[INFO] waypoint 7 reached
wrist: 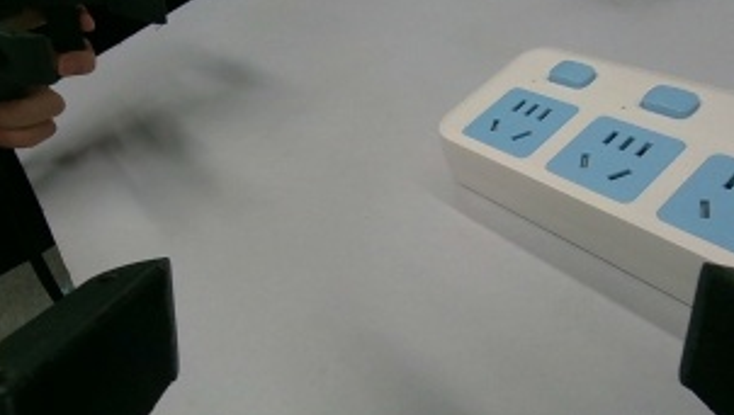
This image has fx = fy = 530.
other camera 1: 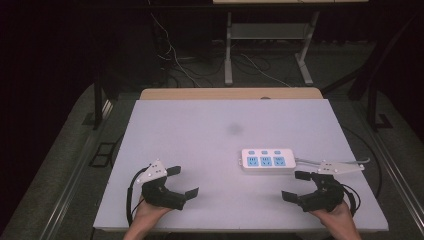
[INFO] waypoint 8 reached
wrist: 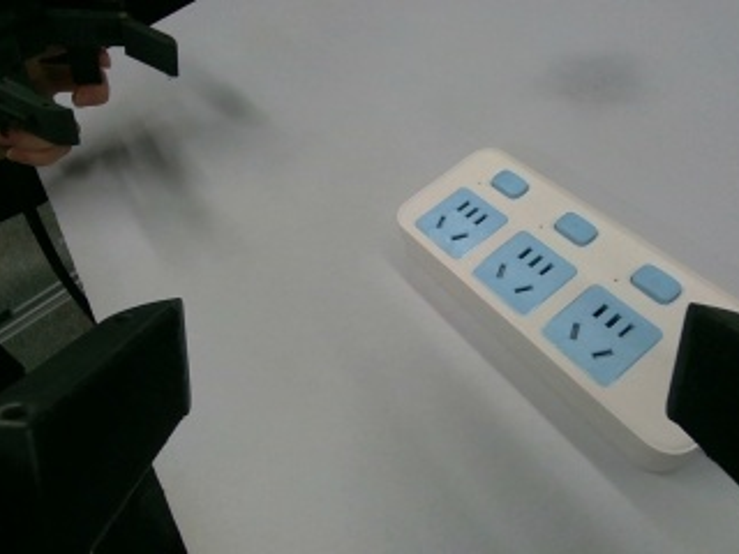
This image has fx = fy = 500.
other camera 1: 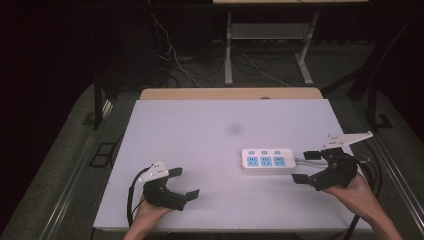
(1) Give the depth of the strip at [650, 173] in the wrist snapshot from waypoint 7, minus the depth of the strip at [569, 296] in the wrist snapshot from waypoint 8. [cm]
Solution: -3.8
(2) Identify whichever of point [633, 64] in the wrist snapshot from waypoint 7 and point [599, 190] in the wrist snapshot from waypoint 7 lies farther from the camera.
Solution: point [633, 64] in the wrist snapshot from waypoint 7
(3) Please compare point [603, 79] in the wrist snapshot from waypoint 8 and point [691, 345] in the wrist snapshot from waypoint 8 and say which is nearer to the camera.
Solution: point [691, 345] in the wrist snapshot from waypoint 8
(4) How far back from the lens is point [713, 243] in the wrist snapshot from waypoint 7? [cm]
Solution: 14.9
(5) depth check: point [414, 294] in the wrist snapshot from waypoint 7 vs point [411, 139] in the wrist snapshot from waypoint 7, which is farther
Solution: point [411, 139] in the wrist snapshot from waypoint 7
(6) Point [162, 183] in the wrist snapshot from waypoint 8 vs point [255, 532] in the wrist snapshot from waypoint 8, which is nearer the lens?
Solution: point [255, 532] in the wrist snapshot from waypoint 8
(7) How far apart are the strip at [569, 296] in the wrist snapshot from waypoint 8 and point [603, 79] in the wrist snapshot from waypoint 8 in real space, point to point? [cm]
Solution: 18.5
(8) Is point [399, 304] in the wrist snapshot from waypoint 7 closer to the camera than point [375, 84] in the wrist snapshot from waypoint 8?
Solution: yep
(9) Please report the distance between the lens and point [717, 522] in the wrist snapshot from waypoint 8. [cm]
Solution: 17.9
